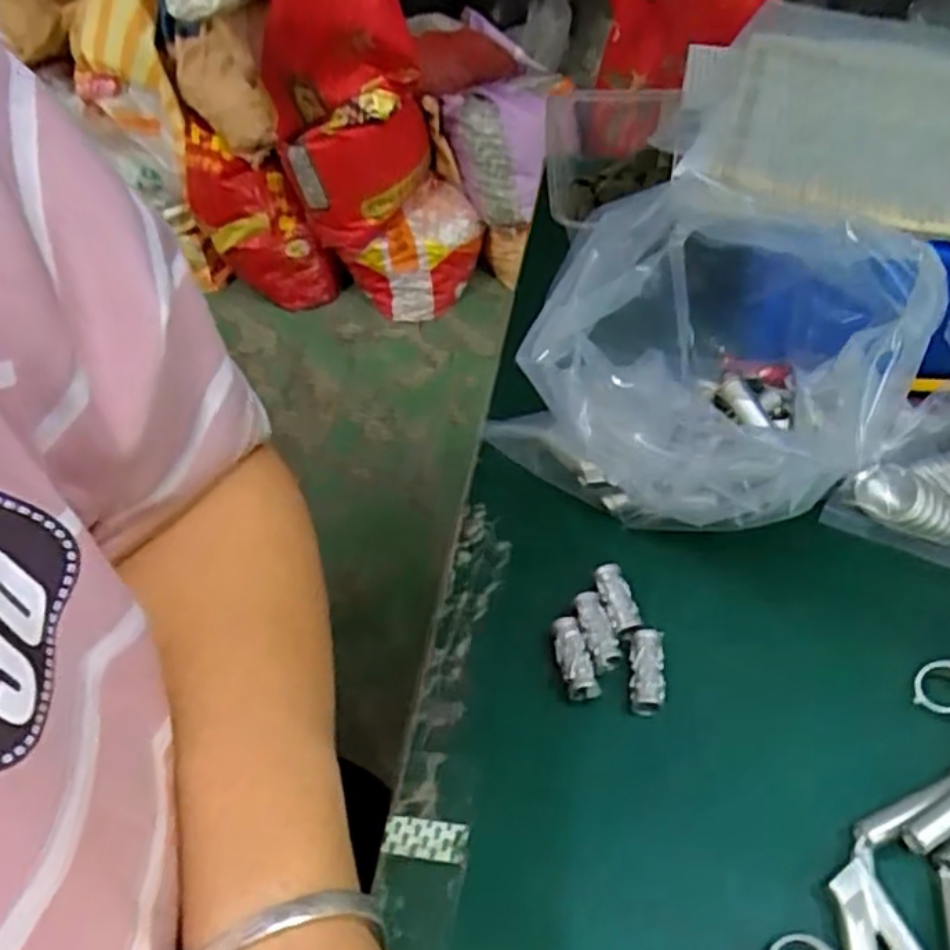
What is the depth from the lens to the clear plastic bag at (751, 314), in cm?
37.7
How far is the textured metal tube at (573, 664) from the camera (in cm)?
33.3
